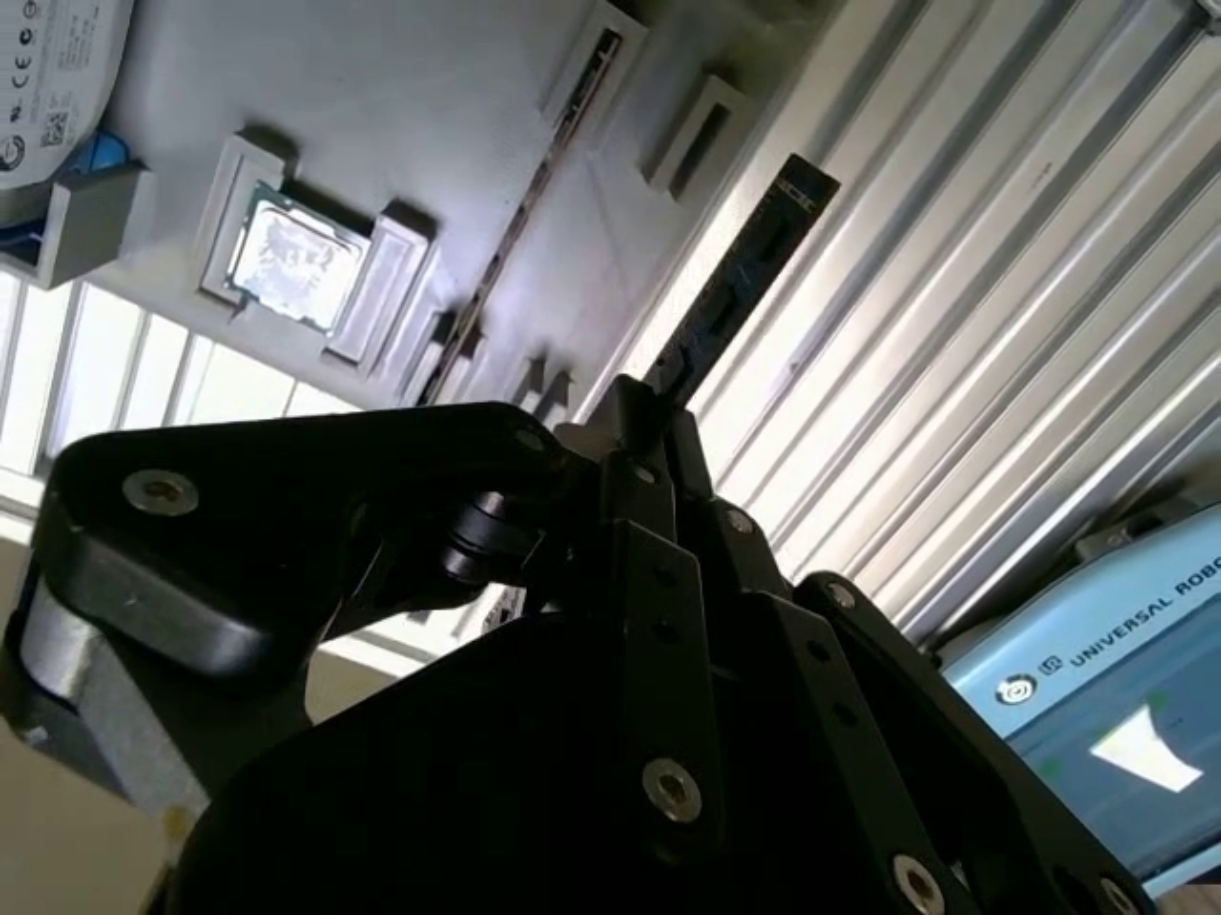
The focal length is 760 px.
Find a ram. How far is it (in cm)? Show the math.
Location: (745, 267)
Endpoints: (657, 394), (816, 167)
Size in pixels = √((816 - 657)² + (394 - 167)²) = 277 px
Real size ≈ 5.0 cm
Depth = focal length · real size / size in pixels = 760 · 5.0 / 277 = 13.7 cm
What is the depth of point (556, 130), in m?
0.228
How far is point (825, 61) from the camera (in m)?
0.231
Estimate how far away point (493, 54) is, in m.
0.221
